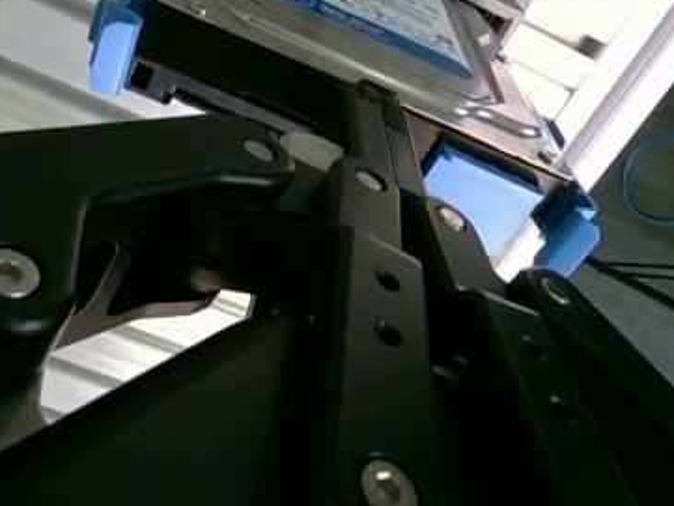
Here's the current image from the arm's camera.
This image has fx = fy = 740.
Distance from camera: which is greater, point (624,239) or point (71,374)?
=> point (624,239)
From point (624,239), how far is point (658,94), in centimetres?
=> ~111.9 centimeters
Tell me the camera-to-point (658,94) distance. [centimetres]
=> ~32.2 centimeters
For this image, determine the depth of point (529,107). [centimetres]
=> ~19.1 centimeters
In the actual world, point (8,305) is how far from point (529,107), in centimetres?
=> ~15.2 centimeters
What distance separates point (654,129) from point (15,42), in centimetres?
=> ~115.4 centimeters
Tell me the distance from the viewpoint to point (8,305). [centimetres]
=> ~6.9 centimeters
